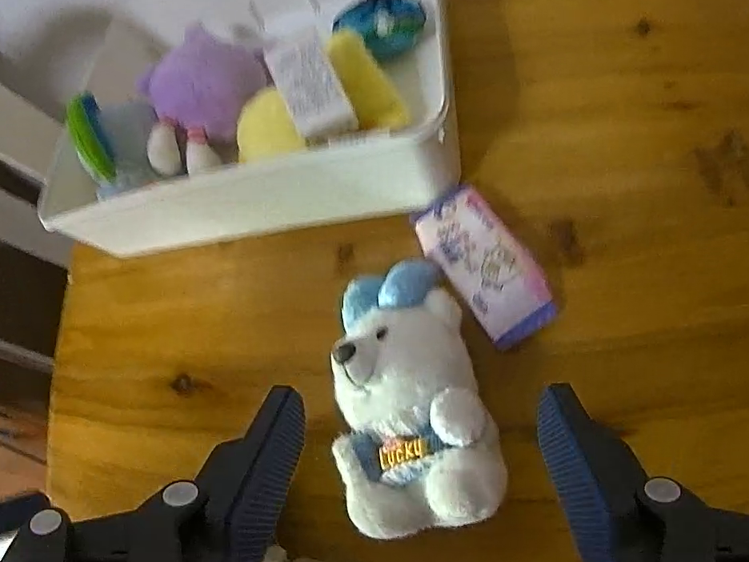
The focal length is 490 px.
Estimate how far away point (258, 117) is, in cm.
29.2
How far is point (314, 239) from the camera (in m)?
0.30
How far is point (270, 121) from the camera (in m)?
0.28
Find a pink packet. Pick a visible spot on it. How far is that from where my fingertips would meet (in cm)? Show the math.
Where the fingertips would meet: at (417, 390), depth ~ 12.9 cm
Pink packet: at (462, 234), depth ~ 26.1 cm
Ahead = object depth - fingertip depth = 26.1 - 12.9 = 13.2 cm
Right of the fingertips ~ 2.5 cm
Down from the fingertips ~ -4.7 cm
Total distance = sqrt(ahead**2 + right**2 + down**2) = sqrt(13.2**2 + 2.5**2 + (-4.7)**2) = 14.2 cm
